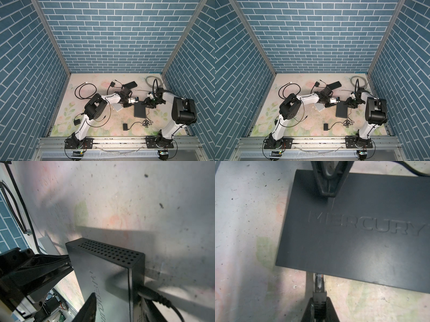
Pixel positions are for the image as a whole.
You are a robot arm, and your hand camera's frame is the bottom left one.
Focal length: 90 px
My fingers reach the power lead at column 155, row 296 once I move 33 mm to the right, 18 mm up and 12 mm back.
